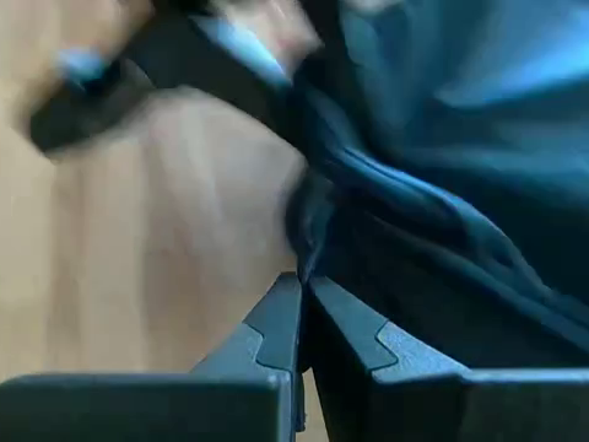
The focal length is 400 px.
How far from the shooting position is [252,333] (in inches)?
2.71

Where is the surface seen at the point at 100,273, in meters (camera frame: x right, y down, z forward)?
(-0.098, 0.026, 0.193)

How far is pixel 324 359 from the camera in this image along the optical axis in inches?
3.24

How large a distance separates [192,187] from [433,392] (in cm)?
20.0

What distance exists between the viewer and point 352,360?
65 mm

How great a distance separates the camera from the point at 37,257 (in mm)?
195

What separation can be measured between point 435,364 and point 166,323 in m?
0.148

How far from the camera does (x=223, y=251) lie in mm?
204

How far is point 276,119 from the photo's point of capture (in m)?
0.136

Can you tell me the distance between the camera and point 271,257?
204 mm

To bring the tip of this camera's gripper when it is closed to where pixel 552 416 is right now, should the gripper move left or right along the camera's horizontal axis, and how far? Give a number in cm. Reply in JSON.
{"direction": "right", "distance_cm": 2.0}

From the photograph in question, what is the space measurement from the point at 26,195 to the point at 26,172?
0.058 ft

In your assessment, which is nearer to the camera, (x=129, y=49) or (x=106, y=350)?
(x=129, y=49)

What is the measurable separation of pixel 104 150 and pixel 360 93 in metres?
0.171

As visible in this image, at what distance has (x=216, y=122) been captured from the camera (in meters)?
0.251

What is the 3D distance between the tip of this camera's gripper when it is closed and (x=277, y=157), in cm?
14.1

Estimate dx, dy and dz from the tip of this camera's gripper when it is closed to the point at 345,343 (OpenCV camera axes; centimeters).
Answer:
(0.6, 0.2, -4.1)

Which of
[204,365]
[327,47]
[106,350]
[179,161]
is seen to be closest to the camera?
[204,365]

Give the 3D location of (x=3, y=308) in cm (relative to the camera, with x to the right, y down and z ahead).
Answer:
(-14.0, 4.2, 18.0)

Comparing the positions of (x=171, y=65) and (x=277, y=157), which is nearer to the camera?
(x=171, y=65)

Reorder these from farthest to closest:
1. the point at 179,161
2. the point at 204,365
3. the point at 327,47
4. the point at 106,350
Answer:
the point at 179,161 → the point at 106,350 → the point at 327,47 → the point at 204,365

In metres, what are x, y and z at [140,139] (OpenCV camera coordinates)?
(-0.096, -0.051, 0.240)

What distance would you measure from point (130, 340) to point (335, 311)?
5.26 inches

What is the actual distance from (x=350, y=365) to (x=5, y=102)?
0.294 metres

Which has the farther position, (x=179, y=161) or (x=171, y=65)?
(x=179, y=161)

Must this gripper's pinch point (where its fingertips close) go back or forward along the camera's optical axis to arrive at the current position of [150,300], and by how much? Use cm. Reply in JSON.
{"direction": "forward", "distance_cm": 7.8}

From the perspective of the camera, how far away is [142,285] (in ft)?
0.627
